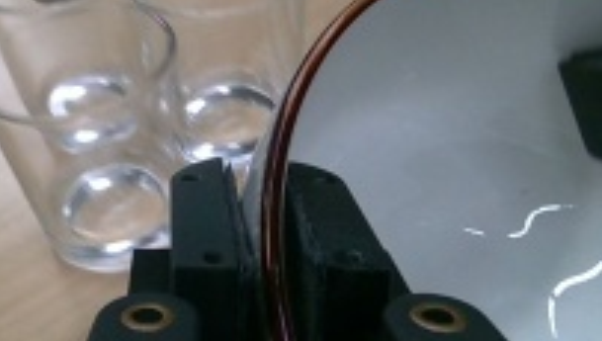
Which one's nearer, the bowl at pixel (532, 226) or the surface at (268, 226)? The surface at (268, 226)
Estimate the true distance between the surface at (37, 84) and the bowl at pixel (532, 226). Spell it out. Nineteen centimetres
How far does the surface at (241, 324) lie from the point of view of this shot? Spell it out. Eight centimetres
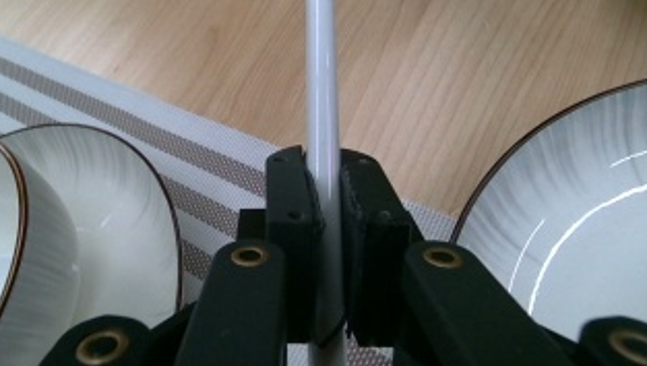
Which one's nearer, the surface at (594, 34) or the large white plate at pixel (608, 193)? The large white plate at pixel (608, 193)
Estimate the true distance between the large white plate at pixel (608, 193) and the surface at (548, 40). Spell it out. Nine centimetres
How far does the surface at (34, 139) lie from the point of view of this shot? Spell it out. Twenty-one centimetres
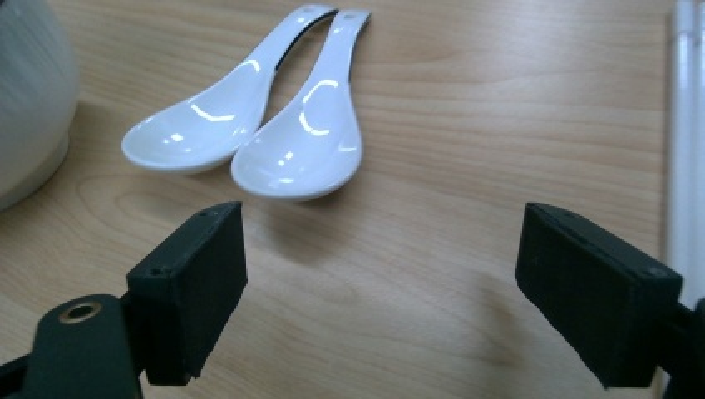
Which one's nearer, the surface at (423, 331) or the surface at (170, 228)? The surface at (423, 331)
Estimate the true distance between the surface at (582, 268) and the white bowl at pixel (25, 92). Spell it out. Sixteen centimetres
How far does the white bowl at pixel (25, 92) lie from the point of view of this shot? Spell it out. Eleven centimetres
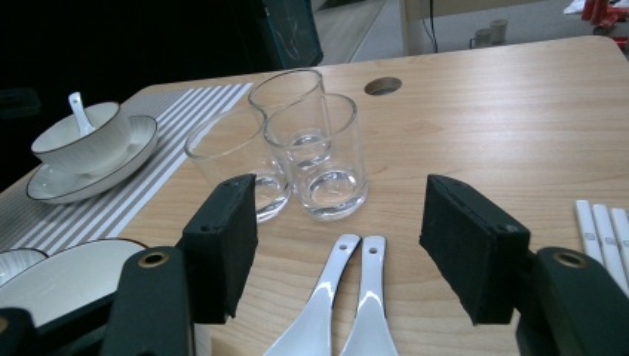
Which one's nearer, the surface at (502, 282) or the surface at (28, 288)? The surface at (502, 282)
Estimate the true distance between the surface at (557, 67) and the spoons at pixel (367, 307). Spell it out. Thirty-five centimetres
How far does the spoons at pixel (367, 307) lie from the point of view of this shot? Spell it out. Twenty centimetres
